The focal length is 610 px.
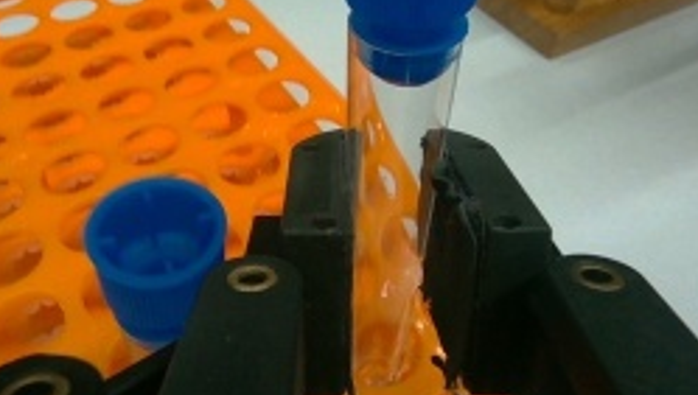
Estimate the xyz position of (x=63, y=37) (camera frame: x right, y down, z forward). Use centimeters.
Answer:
(-10.5, -5.9, 21.7)

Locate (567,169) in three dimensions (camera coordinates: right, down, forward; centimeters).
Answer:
(8.7, -1.1, 24.4)

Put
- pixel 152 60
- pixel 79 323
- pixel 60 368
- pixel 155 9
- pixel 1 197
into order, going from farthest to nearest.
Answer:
pixel 155 9
pixel 152 60
pixel 1 197
pixel 79 323
pixel 60 368

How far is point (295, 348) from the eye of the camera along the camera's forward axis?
6.2 centimetres

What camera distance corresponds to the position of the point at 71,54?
209 millimetres

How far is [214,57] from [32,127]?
63 millimetres

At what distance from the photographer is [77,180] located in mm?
174

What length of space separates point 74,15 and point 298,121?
0.414ft

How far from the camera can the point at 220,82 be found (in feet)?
0.656

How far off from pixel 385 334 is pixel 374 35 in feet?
0.174

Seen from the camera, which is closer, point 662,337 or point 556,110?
point 662,337

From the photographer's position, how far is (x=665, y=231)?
0.225m

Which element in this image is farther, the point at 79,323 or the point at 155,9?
the point at 155,9

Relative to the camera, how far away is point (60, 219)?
160 millimetres

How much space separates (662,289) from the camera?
0.208 metres

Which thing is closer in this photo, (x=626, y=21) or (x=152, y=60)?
(x=152, y=60)

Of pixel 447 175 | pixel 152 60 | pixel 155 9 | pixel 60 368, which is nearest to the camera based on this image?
pixel 60 368

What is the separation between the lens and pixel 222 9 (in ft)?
0.758

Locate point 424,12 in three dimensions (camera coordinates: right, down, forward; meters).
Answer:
(0.008, -0.019, 0.062)

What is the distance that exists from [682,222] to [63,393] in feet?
0.740

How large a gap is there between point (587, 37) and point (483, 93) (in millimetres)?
67

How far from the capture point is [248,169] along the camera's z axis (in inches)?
6.95
